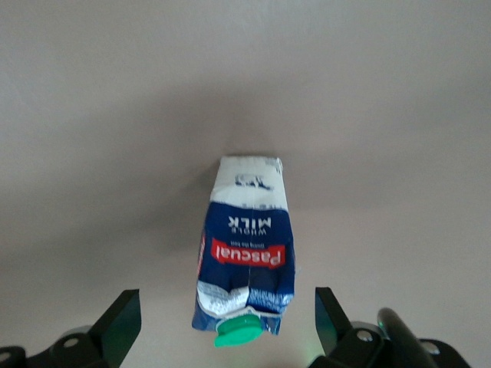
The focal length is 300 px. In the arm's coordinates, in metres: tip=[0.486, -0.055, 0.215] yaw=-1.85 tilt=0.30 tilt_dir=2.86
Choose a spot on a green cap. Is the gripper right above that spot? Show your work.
Green cap: at (241, 330)
Going straight down, the gripper lands at: (233, 199)
Error right in the image ~ 0.006 m
Error up in the image ~ -0.049 m
Image right, in the arm's axes = (cos(yaw), sin(yaw)) = (cos(-1.85), sin(-1.85)) = (-0.276, -0.961)
Image up, in the arm's axes = (-sin(yaw), cos(yaw)) = (0.961, -0.276)
Move = error right * image right + error up * image up = 0.006 * (-0.276, -0.961) + (-0.049) * (0.961, -0.276) = (-0.049, 0.008) m
Target = tip + move = (0.486, -0.055) + (-0.049, 0.008) = (0.437, -0.047) m
Length of the move = sqrt((-0.049)**2 + 0.008**2) = 0.050 m
Lined up (within 0.02 m)? 0.050 >= 0.02, so no
